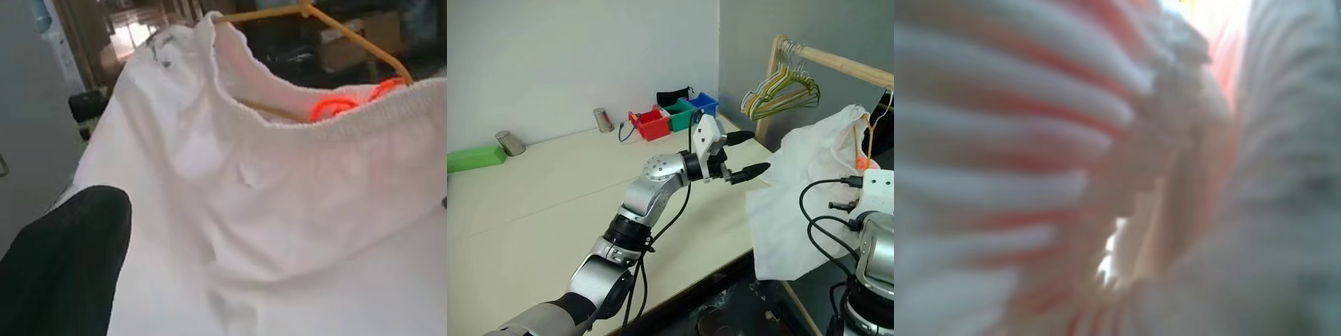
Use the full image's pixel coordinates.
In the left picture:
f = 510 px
How far do you reckon the point at x=13, y=255 is from the point at x=125, y=226 in centimetres?

~3.0 centimeters

Need depth of the point at x=96, y=216 from the camera. Report lengths in centimetres.

It's roughly 8.8 centimeters from the lens.

Tell me how far into the scene the point at x=13, y=255 sits, measured from the camera. Report lengths in centimetres.

Somewhere near 7.4 centimeters.

Let me check the distance from the point at x=96, y=216 to the point at x=36, y=316. Report lengths in centimetres.

Just about 2.4 centimeters.

Tell me if the point at x=97, y=241 is nearer to the camera than 10 centimeters. Return a boolean.

true

From the camera's viewpoint, is the point at x=121, y=169 closer in than the point at x=51, y=326? Return a boolean.

false

What's the distance to the point at x=36, y=316 from the camera position in centimetres?

Roughly 6.7 centimeters from the viewpoint.

Compute the depth of the point at x=125, y=226 in camera coordinates. Report lengths in centimetres.

10.1 centimeters from the camera.

